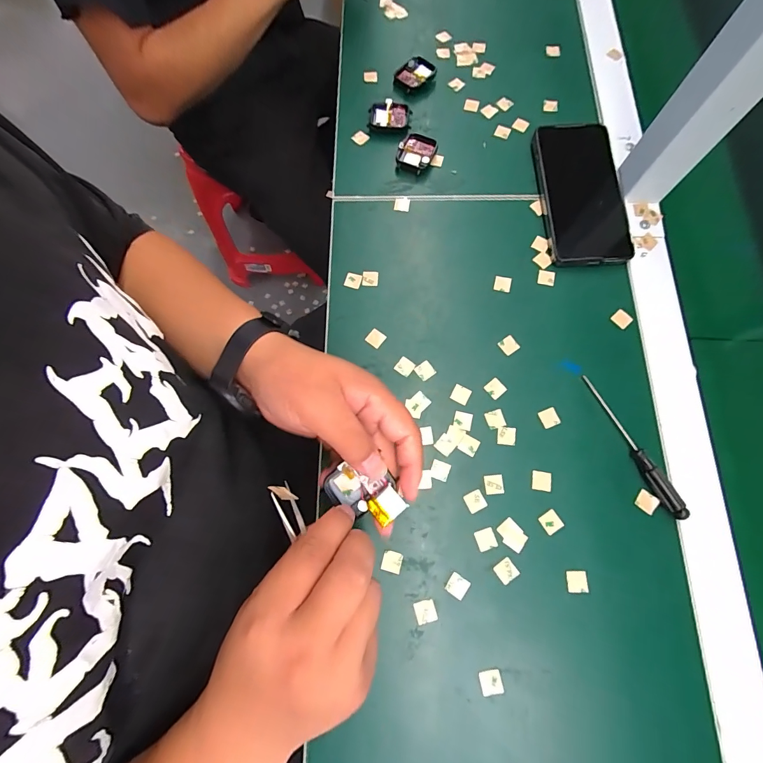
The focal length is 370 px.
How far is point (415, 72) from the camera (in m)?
0.425
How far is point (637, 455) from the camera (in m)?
0.308
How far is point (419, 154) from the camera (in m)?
0.396
